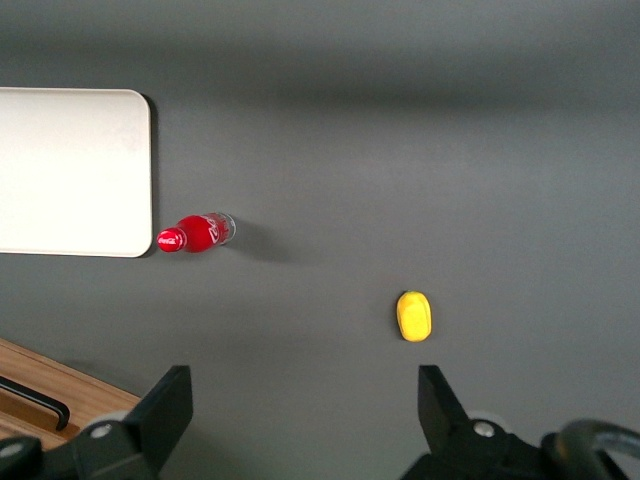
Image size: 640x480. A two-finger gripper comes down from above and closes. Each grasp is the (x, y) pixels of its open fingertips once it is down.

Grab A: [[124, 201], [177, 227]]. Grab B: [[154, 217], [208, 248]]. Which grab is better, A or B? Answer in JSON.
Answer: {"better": "B", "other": "finger_hits_object"}

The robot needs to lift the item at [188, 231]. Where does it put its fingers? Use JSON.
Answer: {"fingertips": [[180, 217], [191, 255]]}

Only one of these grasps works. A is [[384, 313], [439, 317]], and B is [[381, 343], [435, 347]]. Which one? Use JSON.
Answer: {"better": "A", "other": "misses"}

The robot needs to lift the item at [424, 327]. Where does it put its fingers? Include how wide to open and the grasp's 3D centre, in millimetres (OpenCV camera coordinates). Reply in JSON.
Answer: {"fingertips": [[390, 313], [433, 313]], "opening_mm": 69, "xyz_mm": [139, 117, 614]}

